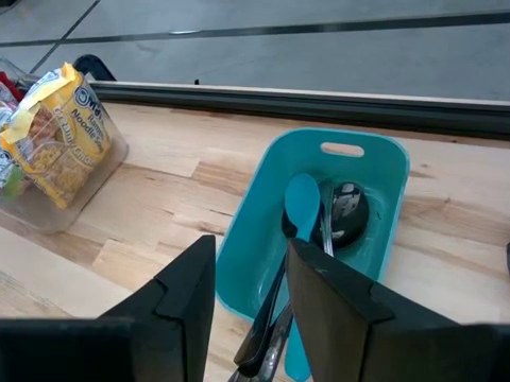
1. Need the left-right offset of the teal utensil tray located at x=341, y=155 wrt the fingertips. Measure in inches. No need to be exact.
3 in to the right, roughly.
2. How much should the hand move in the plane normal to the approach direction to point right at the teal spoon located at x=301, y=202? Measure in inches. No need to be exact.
The gripper should go 2 in to the right and 2 in down.
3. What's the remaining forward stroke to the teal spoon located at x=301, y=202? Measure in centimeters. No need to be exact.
About 17 cm.
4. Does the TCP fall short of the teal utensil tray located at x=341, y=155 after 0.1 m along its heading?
yes
